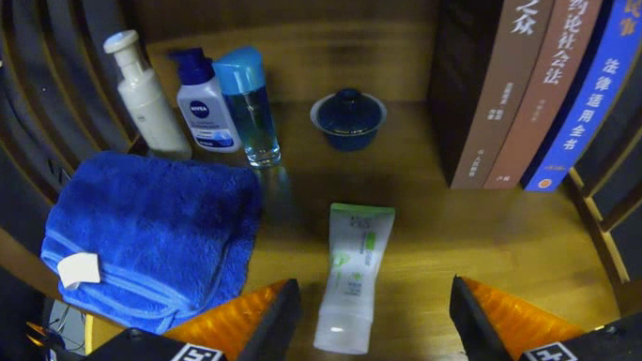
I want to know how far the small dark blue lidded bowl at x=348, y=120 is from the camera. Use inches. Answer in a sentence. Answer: The distance between the lens and the small dark blue lidded bowl at x=348, y=120 is 11.7 inches.
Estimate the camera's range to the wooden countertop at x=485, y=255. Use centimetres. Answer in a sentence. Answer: Seen from the camera, the wooden countertop at x=485, y=255 lies at a depth of 23.0 centimetres.
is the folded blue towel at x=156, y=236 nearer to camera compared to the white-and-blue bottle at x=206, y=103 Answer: yes
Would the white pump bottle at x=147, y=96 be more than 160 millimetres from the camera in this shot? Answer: yes
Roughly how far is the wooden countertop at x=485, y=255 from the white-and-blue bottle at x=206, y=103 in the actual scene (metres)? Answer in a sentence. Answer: A string stretched from the wooden countertop at x=485, y=255 to the white-and-blue bottle at x=206, y=103 would measure 0.307 metres.
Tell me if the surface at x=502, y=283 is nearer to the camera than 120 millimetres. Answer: no
